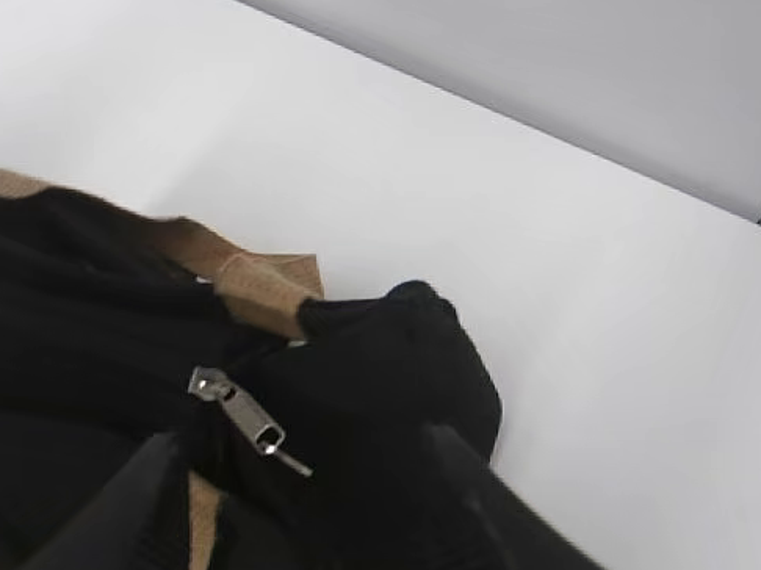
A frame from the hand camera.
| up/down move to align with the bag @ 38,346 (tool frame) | 0.025 m down |
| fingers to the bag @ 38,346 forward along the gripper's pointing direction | 0.108 m |
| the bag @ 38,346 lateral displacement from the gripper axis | 0.075 m left |
